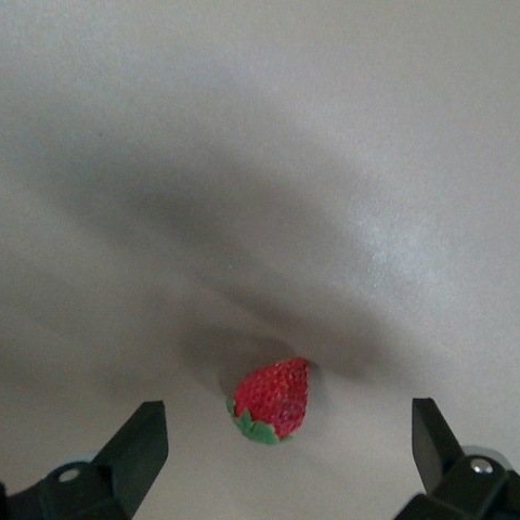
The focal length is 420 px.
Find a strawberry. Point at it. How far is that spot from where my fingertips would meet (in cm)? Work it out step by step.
Where the fingertips would meet: pixel (290, 414), depth ≈ 16.4 cm
Strawberry: pixel (265, 406), depth ≈ 15.8 cm
Forward = object depth - fingertip depth = 15.8 - 16.4 = -0.6 cm
Right of the fingertips ≈ -0.9 cm
Down from the fingertips ≈ -0.5 cm
Straight-line distance = sqrt(forward^2 + right^2 + down^2) = sqrt((-0.6)^2 + (-0.9)^2 + (-0.5)^2) = 1.2 cm
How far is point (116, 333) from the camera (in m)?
0.177
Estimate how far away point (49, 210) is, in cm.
16.9
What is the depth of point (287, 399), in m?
0.163
